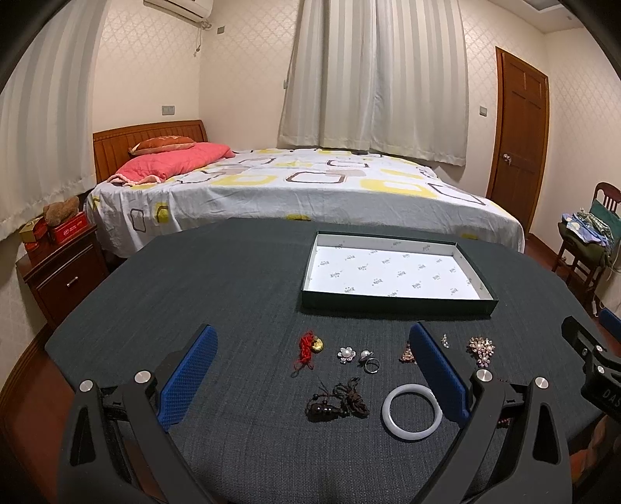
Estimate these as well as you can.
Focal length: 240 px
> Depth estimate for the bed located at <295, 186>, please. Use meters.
0.76m
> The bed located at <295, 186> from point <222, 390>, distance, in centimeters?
66cm
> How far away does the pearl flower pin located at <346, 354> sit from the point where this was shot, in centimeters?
27cm
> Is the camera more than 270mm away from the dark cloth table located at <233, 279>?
Yes
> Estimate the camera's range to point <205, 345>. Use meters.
0.10m
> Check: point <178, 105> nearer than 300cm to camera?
Yes
